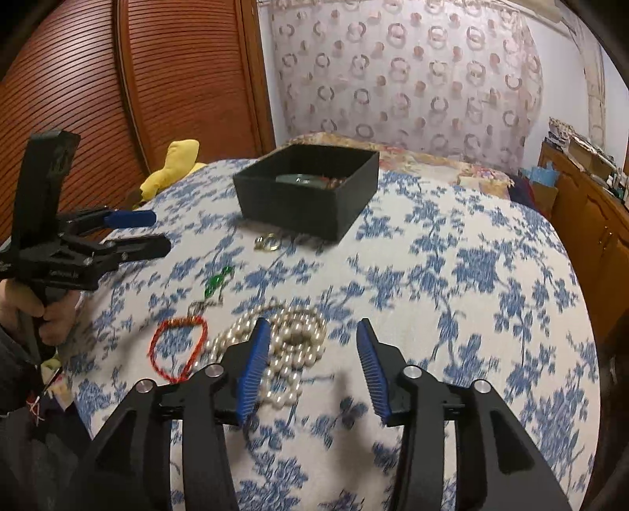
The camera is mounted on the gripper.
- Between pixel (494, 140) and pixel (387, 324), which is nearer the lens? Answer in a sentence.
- That's pixel (387, 324).
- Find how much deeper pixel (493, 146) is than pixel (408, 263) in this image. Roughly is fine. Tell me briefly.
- Approximately 1.16 metres.
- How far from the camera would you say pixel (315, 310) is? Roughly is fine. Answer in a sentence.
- Pixel (315, 310) sits about 0.18 metres away.
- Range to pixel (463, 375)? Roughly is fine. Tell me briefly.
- Close to 0.12 metres.
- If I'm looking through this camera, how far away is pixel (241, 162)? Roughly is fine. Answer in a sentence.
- Its depth is about 0.46 metres.
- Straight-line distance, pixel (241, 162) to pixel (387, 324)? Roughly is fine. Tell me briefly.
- Estimated: 0.44 metres.
